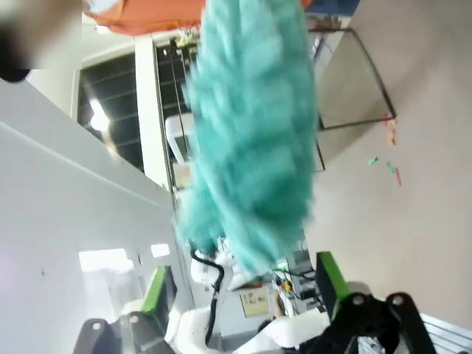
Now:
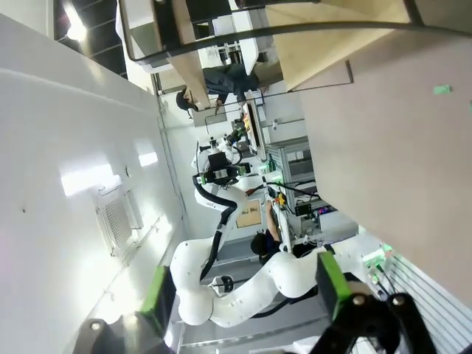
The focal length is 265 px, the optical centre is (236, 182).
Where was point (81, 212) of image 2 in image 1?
[95, 288]
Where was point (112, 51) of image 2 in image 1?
[132, 145]
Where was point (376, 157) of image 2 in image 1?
[344, 222]
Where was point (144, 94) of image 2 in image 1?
[159, 189]
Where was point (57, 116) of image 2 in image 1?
[80, 196]
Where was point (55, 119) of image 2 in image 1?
[78, 199]
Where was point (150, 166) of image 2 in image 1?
[162, 258]
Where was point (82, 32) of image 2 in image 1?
[105, 122]
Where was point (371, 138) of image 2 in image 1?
[340, 208]
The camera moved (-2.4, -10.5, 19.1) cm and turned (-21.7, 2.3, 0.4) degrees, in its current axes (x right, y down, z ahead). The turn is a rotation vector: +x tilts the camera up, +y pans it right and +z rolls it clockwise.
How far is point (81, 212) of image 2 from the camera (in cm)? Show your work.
Same point in image 1: (95, 288)
Lens distortion: too large to triangulate
Depth: about 218.3 cm
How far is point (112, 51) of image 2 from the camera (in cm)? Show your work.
Same point in image 1: (132, 145)
Lens distortion: too large to triangulate
Depth: about 456.5 cm
